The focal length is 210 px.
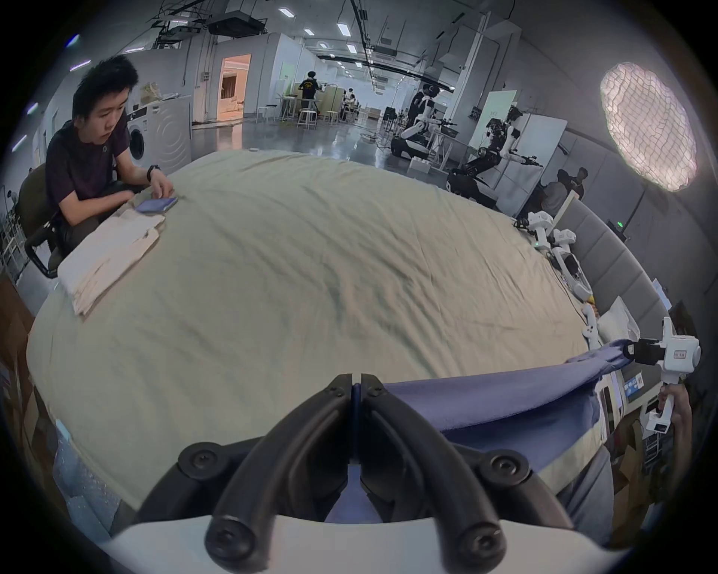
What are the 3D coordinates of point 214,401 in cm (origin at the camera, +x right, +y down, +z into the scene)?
(-16.0, 12.6, 17.7)

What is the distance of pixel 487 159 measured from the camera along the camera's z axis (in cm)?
201.9

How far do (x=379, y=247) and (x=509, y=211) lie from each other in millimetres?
3077

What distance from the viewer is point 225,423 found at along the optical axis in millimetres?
165

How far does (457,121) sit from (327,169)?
17.837ft

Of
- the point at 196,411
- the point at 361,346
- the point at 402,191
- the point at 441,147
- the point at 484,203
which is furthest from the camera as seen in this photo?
the point at 441,147

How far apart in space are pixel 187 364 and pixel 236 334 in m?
0.077

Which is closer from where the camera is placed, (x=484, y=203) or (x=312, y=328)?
(x=312, y=328)

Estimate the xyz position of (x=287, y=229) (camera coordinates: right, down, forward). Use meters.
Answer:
(-0.145, -0.117, 0.400)

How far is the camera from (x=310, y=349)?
253mm

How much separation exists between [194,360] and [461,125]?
6117mm

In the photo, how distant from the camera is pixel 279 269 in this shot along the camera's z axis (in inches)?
12.84

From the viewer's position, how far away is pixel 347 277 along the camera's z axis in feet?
1.145

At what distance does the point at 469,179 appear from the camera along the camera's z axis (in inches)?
86.07

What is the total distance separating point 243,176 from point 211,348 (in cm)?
56.4

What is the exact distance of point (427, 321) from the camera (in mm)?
327

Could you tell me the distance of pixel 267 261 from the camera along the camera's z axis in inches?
13.05

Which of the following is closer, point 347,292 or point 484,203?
point 347,292

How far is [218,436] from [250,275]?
23.3 centimetres

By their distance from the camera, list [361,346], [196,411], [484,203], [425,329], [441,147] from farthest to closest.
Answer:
[441,147], [484,203], [425,329], [361,346], [196,411]

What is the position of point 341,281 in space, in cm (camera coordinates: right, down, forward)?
(-3.0, -1.0, 34.0)

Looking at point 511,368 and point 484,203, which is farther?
point 484,203

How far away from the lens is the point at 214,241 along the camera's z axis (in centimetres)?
33.3
